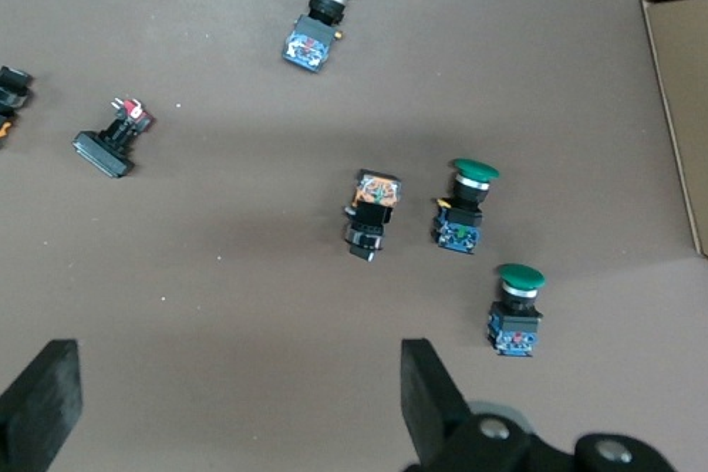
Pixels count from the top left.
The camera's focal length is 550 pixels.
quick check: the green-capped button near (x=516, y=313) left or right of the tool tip right
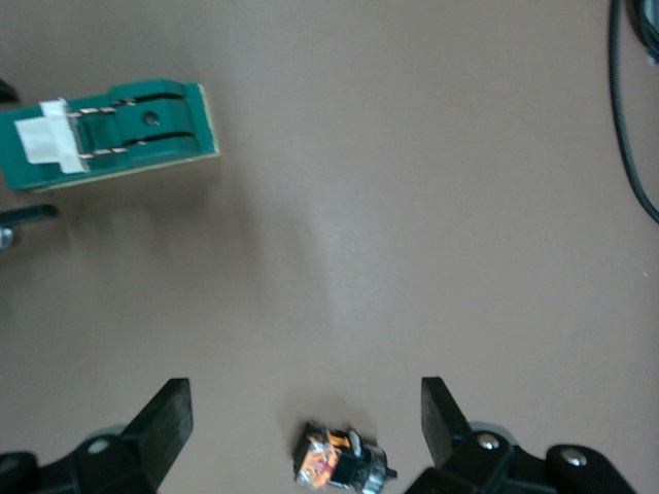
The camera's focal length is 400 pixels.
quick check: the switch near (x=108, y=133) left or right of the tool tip left
